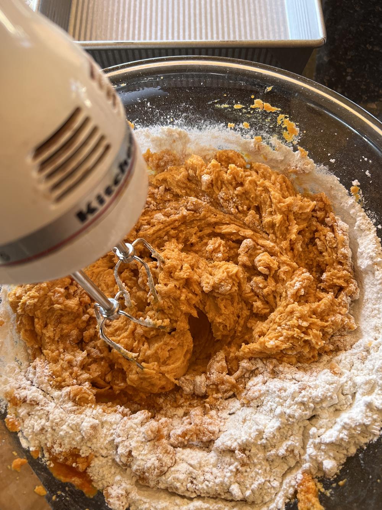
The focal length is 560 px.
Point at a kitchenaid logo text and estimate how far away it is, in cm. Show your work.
Position in the image: (106, 191)
Edges: (81, 222), (131, 146)
Size in the image = √((131 - 81)² + (222 - 146)²) = 91 px
True size ≈ 3.7 cm
Depth = focal length · true size / size in the image = 560 · 3.7 / 91 = 22.8 cm
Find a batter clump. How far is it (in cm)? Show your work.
Position in the image: (203, 283)
Edges: (32, 354), (343, 224)
Size in the image = √((343 - 32)² + (354 - 224)²) = 337 px
True size ≈ 23.9 cm
Depth = focal length · true size / size in the image = 560 · 23.9 / 337 = 39.7 cm
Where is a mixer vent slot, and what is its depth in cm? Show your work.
Position in the image: (70, 156)
Edges: (44, 194), (92, 124)
Size in the image = √((92 - 44)² + (194 - 124)²) = 85 px
True size ≈ 3.3 cm
Depth = focal length · true size / size in the image = 560 · 3.3 / 85 = 21.7 cm
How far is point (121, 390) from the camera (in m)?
0.39
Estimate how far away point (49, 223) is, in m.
0.22
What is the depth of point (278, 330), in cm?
37.0
